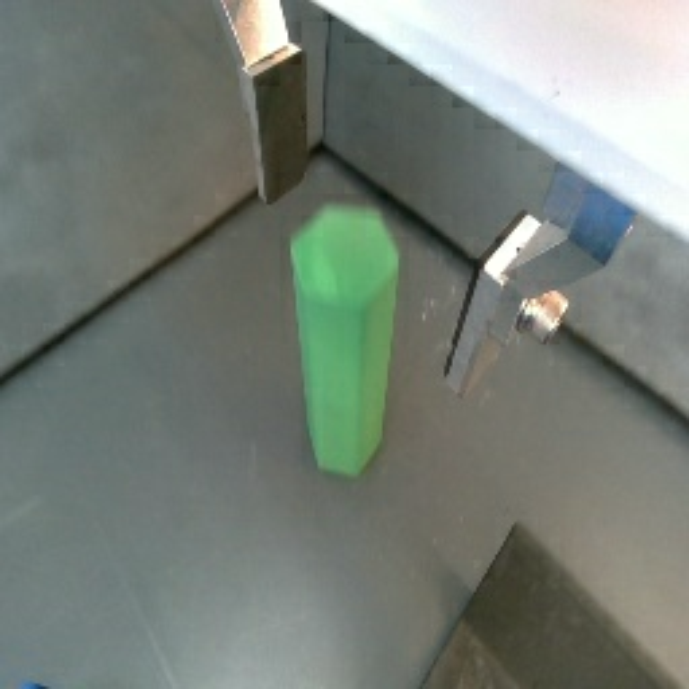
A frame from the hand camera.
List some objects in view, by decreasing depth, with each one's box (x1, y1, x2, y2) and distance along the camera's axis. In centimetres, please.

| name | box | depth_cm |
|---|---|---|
| gray metal block | [423, 525, 678, 689] | 16.7 |
| green hexagonal prism | [291, 207, 398, 476] | 15.2 |

